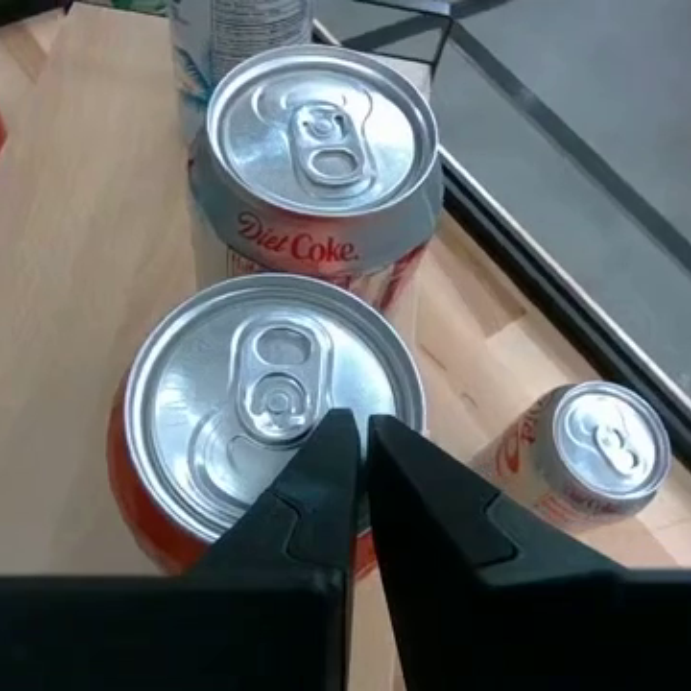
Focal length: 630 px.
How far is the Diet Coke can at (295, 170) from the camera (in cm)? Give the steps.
Actual size ≈ 5.8 cm
Edge pixels: (193, 156), (440, 190)
Apparent size = √((440 − 193)² + (190 − 156)²) = 249 px
Distance from the camera = focal length × actual size ÷ apparent size = 630 × 5.8 ÷ 249 = 14.7 cm
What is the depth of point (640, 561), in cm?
37.4
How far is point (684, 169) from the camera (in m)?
1.716
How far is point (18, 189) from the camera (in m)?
0.274
